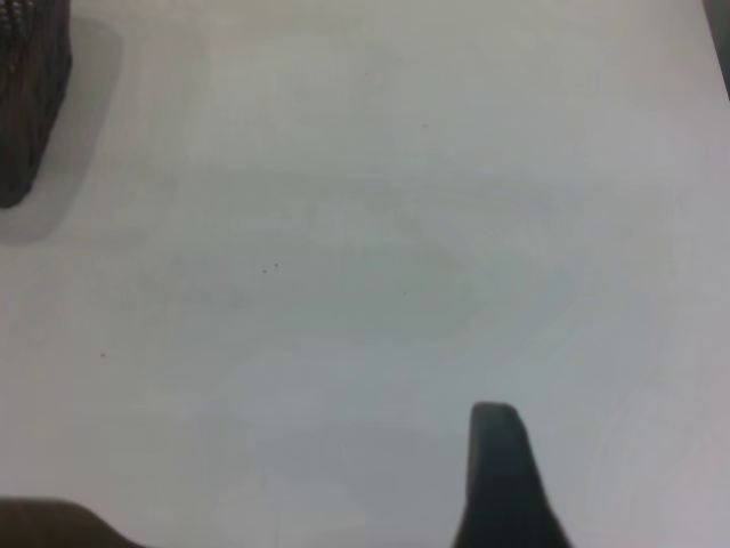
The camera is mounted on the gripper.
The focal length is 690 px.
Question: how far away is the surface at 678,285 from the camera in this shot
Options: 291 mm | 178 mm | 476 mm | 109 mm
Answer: 476 mm

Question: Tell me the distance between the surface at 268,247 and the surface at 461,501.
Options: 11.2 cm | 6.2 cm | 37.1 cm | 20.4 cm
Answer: 20.4 cm

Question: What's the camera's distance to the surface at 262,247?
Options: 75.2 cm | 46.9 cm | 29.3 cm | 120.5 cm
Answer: 46.9 cm

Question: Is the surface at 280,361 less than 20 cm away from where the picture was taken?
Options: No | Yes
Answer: No

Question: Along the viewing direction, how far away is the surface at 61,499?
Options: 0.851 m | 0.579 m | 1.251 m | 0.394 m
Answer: 0.394 m

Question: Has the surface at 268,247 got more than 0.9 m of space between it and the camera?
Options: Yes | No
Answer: No

